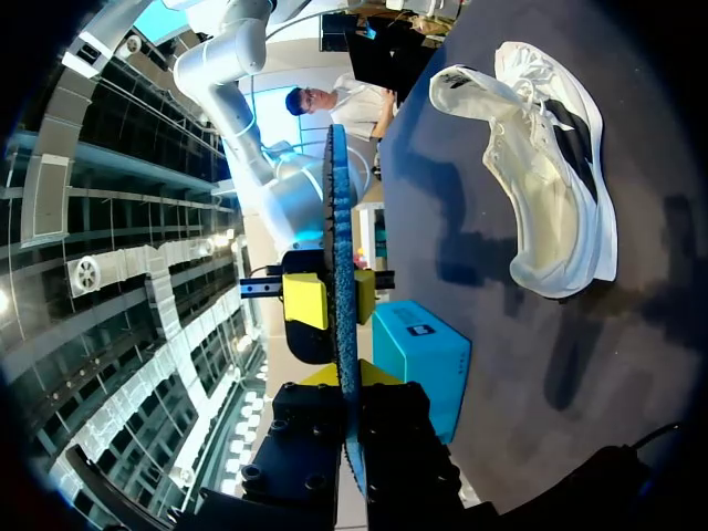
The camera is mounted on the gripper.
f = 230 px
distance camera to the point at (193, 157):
4.2 metres
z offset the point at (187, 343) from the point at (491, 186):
3.5 metres
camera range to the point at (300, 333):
0.2 metres
